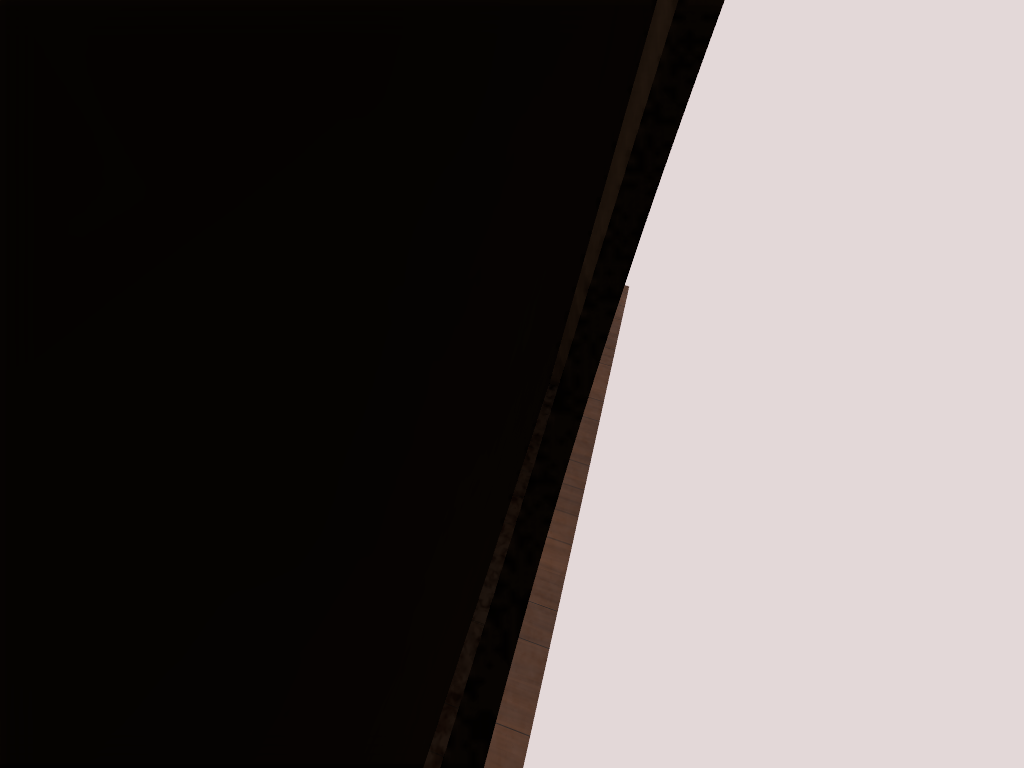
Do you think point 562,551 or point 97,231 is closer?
point 97,231

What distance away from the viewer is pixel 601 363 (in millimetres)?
2479

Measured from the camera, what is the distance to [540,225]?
1.104 ft

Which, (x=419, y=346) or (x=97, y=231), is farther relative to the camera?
(x=419, y=346)

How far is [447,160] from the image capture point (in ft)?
0.41

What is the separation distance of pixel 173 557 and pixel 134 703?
0.03 m

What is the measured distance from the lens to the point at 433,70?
102 millimetres

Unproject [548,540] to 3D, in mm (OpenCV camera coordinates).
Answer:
(152, 652, 1851)

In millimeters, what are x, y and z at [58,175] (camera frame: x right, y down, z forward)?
(-41, -19, 40)

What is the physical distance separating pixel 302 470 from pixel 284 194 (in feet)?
0.19

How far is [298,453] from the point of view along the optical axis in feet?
0.31

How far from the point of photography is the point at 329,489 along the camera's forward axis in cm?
11.5

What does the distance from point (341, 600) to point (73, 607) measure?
10.7cm

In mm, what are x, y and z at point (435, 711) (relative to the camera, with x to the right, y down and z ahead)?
(-180, 771, 1045)

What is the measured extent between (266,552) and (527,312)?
1.157 ft

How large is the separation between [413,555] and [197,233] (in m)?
0.22

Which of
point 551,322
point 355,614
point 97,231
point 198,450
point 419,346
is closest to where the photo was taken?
point 97,231

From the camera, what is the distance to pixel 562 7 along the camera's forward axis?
201 millimetres

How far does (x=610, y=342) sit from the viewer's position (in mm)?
2585

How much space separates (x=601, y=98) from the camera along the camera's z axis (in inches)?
19.51

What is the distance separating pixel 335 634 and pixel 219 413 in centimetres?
12.2

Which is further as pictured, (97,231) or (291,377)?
(291,377)

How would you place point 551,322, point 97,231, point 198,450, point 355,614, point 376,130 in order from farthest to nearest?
point 551,322 → point 355,614 → point 376,130 → point 198,450 → point 97,231
